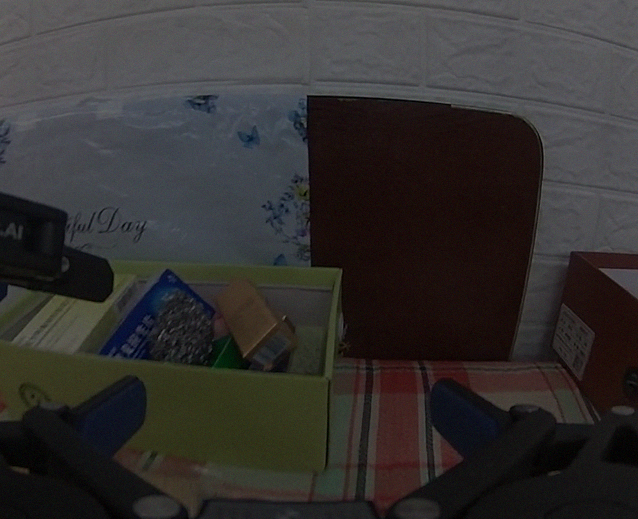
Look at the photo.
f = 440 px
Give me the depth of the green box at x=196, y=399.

26.5 centimeters.

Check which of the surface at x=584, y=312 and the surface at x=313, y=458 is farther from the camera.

The surface at x=584, y=312.

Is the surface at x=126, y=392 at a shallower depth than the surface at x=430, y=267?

Yes.

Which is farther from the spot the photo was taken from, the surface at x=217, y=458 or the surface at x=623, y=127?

The surface at x=623, y=127.

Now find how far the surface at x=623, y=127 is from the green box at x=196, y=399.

46.4 centimeters.

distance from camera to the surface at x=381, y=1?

34.8 centimeters.

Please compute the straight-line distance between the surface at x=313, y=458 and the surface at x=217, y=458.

6.9 centimeters.

